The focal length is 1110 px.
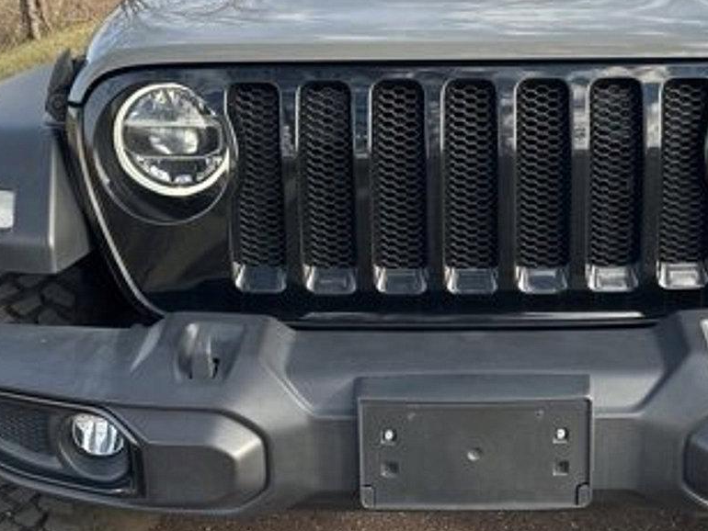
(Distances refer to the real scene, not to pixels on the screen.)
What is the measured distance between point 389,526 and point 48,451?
1008mm

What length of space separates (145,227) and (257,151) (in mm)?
282

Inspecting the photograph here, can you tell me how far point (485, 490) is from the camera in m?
2.04

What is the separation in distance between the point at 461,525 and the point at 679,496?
3.20ft

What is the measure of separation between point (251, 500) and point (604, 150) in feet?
3.10

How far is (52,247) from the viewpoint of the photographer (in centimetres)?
223

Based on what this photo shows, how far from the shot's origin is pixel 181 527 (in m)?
2.96

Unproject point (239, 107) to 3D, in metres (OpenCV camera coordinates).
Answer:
(-0.22, -0.31, 2.18)

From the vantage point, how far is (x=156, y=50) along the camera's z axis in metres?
2.15

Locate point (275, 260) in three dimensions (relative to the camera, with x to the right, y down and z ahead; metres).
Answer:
(-0.16, -0.01, 2.30)

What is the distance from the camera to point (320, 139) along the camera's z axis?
2.18 m

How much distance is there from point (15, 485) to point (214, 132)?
2.90ft

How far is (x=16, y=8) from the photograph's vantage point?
1141 cm

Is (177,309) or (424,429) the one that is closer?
(424,429)

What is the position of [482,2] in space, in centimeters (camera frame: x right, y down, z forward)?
(26, -54, 225)

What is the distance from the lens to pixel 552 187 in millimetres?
2178

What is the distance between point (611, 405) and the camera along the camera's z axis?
78.2 inches

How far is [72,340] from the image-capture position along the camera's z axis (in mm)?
2214

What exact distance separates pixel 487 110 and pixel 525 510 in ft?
2.48
